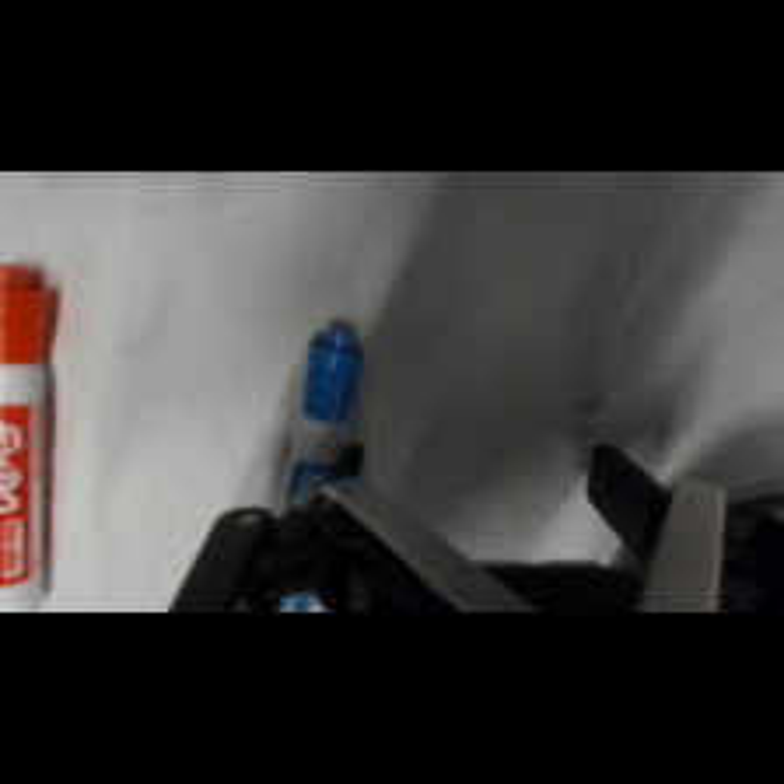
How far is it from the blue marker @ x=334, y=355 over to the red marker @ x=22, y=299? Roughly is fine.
about 9 centimetres
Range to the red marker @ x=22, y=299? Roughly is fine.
about 13 centimetres
